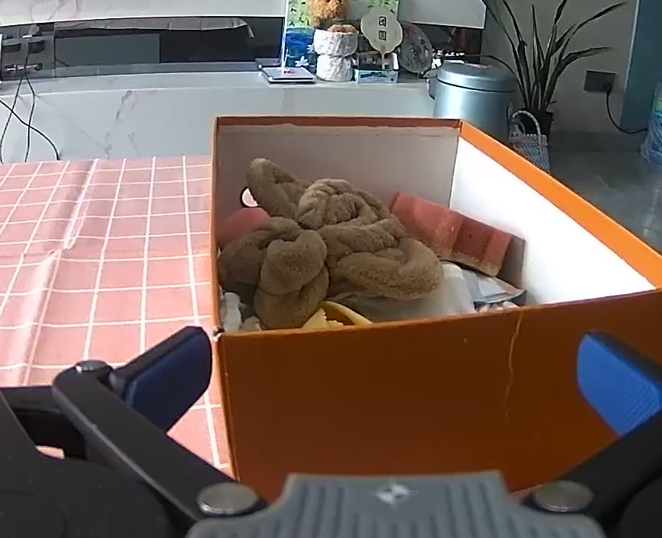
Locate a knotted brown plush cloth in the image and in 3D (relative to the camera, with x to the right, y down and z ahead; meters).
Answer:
(331, 249), at (0.000, -0.011, 0.321)

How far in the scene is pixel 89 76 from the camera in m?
1.614

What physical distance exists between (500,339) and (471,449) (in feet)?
0.191

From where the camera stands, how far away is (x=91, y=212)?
0.531m

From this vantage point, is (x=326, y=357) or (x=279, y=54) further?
(x=279, y=54)

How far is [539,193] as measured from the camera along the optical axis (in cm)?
35.2

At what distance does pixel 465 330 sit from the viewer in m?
0.202

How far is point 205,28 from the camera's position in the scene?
5.614 ft

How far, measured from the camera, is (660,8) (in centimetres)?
197.5

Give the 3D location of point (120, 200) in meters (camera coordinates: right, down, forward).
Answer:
(-0.220, -0.066, 0.564)

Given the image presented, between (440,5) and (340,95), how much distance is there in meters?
0.560

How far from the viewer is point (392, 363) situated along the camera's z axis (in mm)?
202

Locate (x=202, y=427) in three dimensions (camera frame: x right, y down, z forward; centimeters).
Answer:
(-7.1, 8.7, 30.0)

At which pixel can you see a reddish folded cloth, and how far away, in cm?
(460, 230), 36.6 cm

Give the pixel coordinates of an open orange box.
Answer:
(445,394)

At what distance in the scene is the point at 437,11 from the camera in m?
1.838

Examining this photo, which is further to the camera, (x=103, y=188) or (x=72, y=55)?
(x=72, y=55)

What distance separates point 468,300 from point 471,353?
137mm

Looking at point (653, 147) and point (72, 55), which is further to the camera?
point (653, 147)

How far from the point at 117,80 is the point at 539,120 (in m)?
1.423
